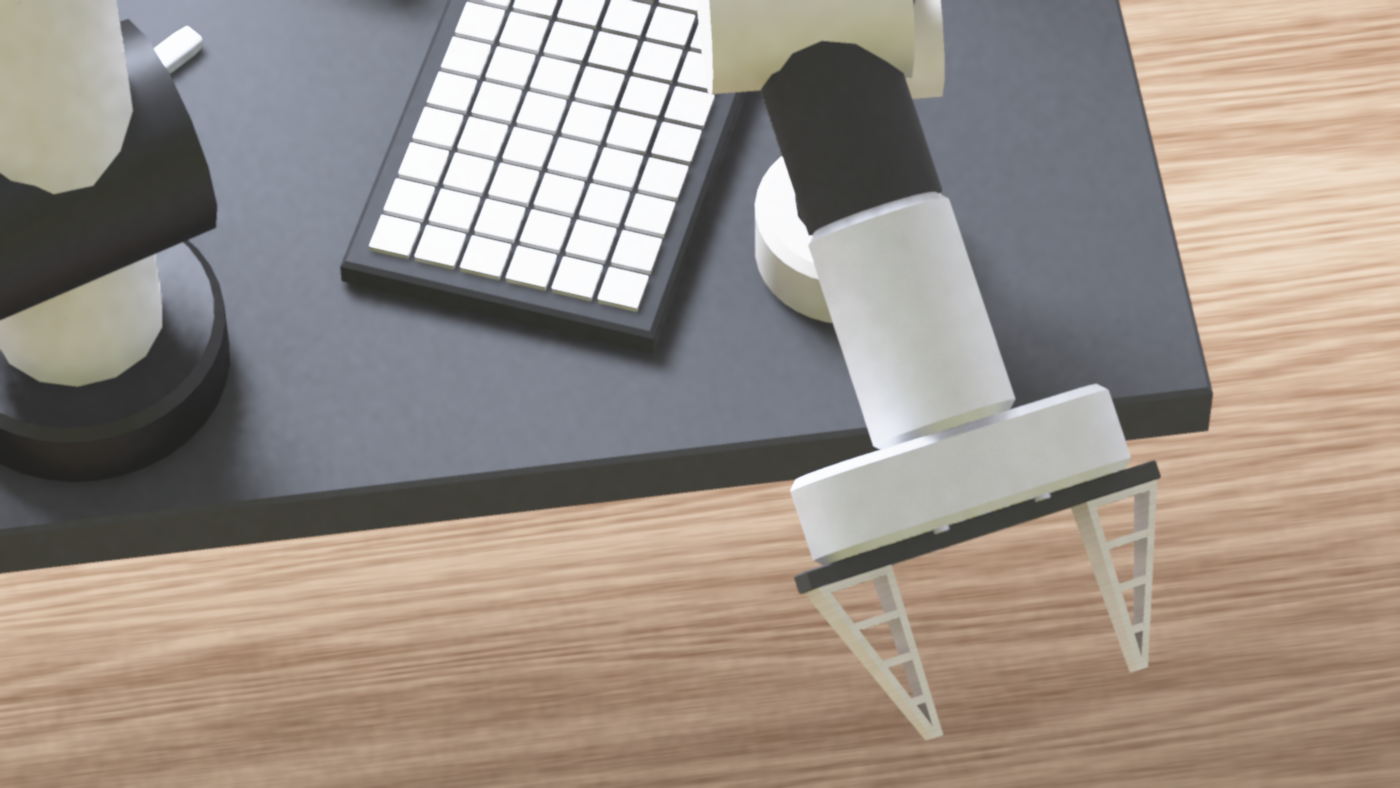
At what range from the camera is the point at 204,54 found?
223.2 centimetres

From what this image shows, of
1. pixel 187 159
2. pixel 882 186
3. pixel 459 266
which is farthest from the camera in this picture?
pixel 459 266

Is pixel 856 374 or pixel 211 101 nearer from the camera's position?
pixel 856 374

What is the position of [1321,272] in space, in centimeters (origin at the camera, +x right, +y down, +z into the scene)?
(35.2, -6.9, 306.2)

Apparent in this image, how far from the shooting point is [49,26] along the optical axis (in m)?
1.922

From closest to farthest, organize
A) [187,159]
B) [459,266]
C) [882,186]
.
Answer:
1. [882,186]
2. [187,159]
3. [459,266]

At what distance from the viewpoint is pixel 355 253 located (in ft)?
7.070

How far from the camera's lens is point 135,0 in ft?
7.376

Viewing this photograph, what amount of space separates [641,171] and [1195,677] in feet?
2.689

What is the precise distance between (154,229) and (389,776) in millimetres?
893

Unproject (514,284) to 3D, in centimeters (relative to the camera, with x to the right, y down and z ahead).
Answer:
(-7.4, -4.3, 214.6)

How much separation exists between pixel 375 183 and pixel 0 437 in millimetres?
193

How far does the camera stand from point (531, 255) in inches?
84.66

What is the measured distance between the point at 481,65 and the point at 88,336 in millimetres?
229

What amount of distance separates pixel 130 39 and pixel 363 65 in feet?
0.725

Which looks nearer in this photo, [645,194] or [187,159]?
[187,159]

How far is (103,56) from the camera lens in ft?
6.414

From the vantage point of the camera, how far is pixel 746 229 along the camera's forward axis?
2.179 metres

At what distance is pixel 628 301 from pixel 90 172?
9.77 inches

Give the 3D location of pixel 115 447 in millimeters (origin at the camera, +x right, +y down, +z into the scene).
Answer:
(-226, 21, 2089)

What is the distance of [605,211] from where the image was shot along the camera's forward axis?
2163 millimetres

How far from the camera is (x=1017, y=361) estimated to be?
7.023 ft
